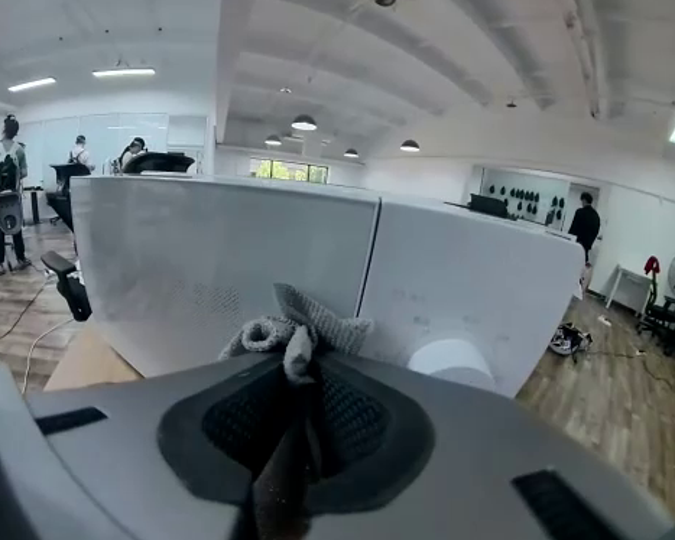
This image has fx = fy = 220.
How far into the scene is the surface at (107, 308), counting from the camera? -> About 0.18 m
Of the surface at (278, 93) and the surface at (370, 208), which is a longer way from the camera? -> The surface at (278, 93)
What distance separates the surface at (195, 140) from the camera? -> About 3.90 m
